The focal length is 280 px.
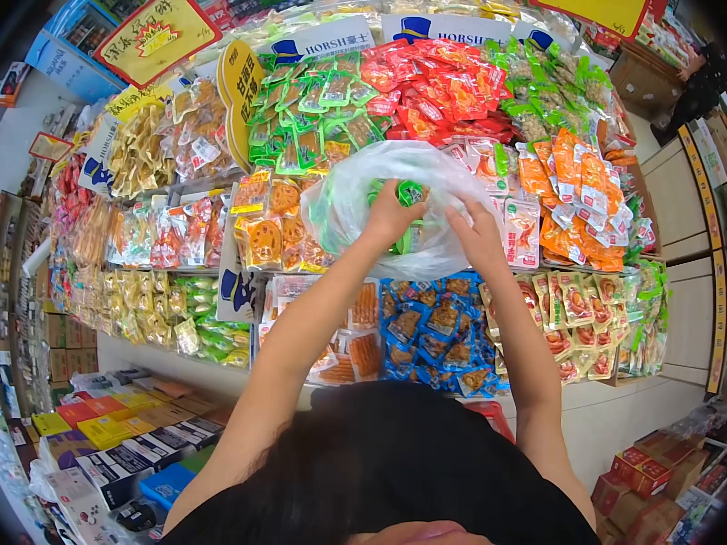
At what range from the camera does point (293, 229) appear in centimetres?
50.7

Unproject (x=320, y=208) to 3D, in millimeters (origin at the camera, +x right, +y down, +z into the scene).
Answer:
(-71, -107, 453)

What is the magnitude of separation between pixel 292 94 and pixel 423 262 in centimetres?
43.2

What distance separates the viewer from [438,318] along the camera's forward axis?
51.5cm

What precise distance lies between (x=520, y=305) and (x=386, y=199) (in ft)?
0.79

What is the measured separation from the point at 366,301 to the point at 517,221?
1.124 feet

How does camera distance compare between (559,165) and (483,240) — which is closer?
(483,240)

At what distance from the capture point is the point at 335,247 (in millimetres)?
454

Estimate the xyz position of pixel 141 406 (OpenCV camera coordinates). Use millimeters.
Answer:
(-1279, 764, 1086)

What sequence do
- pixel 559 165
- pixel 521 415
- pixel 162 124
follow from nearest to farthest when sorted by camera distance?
pixel 521 415 < pixel 559 165 < pixel 162 124

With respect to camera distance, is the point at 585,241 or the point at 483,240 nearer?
the point at 483,240

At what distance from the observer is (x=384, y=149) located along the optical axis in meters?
0.38

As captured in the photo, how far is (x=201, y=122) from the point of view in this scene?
52.0 cm

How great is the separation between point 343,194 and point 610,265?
544 millimetres

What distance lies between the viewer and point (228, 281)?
1.744ft

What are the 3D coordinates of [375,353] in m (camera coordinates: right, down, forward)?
(0.025, 0.173, 0.578)

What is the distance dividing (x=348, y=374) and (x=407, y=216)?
14.03 inches

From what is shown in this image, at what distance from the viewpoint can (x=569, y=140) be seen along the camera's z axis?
0.40 metres

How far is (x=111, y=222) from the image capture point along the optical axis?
25.92 inches

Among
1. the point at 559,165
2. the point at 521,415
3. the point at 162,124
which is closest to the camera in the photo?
the point at 521,415

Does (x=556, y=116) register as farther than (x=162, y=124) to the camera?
No

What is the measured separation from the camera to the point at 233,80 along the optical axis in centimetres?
42.6

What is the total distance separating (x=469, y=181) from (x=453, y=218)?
0.183 ft
